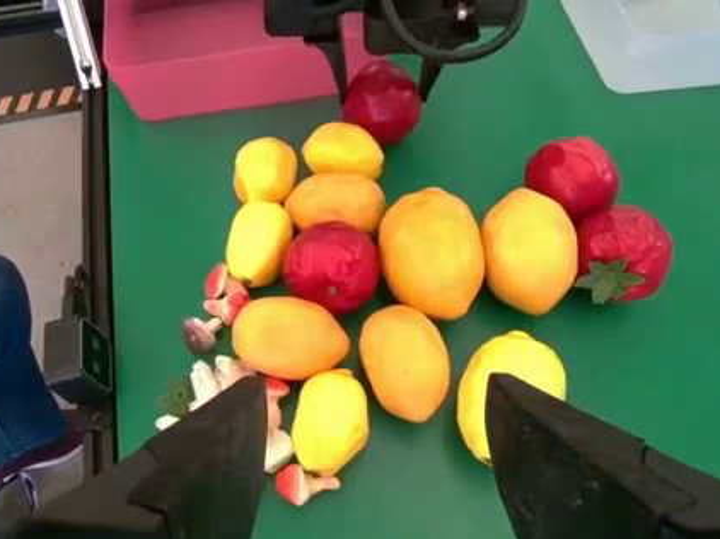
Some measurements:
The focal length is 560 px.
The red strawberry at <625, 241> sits 396 mm from the camera.
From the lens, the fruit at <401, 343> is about 365 mm away.
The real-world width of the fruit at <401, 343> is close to 54 mm.
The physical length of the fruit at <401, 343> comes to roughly 76 mm.
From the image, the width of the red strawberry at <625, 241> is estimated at 62 mm.
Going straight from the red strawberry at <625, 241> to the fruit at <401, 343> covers 181 mm.
